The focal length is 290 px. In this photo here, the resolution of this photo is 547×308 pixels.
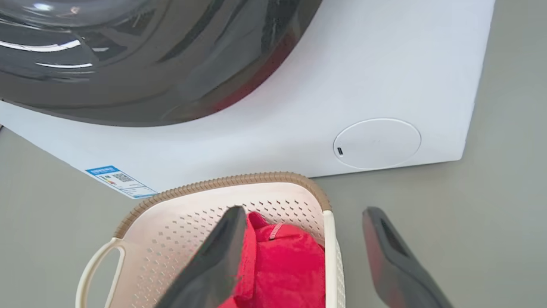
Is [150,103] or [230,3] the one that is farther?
[150,103]

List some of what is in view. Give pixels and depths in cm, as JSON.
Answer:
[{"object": "basket", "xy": [180, 219], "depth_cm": 39.4}]

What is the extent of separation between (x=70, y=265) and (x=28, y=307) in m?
0.110

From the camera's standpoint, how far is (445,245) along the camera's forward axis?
0.318 m

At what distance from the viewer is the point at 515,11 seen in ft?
1.439

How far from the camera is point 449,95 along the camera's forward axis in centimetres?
25.7

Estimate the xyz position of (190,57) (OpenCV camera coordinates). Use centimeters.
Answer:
(-5.7, -6.8, 21.3)

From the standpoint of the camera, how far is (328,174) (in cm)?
40.4

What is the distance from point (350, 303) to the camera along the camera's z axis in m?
0.328

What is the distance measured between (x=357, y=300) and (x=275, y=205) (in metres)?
0.147

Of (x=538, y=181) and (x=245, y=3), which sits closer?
(x=245, y=3)

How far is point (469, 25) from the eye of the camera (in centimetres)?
19.9

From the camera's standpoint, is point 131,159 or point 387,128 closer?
point 387,128

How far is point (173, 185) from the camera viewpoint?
1.655 ft

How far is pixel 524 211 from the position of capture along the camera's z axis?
301 millimetres

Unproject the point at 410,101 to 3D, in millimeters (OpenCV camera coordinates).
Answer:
(131, -49, 269)

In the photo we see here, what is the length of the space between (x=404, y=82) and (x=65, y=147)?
0.455 meters

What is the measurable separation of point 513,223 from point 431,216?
0.086 meters
